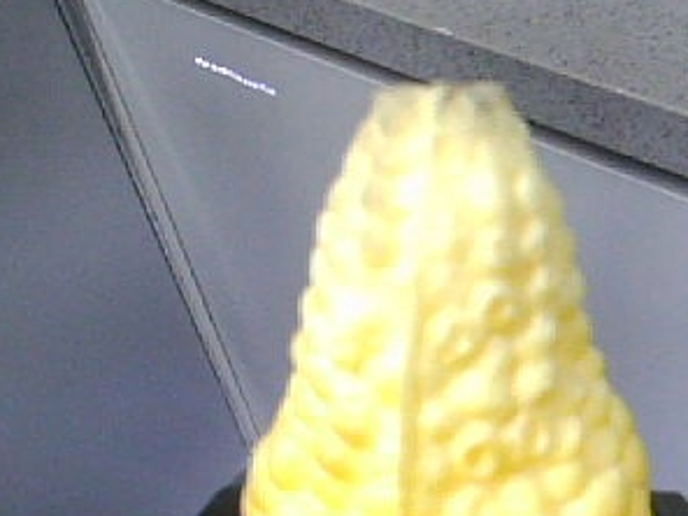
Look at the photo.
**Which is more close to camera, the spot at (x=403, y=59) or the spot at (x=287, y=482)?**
the spot at (x=287, y=482)

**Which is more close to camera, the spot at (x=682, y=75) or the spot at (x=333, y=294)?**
the spot at (x=333, y=294)

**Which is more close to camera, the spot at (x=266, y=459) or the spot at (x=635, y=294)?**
the spot at (x=266, y=459)

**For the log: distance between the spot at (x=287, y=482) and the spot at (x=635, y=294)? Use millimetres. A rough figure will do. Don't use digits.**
six hundred nine millimetres

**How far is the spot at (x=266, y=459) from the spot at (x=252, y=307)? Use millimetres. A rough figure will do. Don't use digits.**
nine hundred sixty-six millimetres

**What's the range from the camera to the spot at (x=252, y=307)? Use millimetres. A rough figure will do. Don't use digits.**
one thousand sixty-two millimetres

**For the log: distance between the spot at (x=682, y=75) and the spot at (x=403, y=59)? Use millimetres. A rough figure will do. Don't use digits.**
one hundred eighty-three millimetres

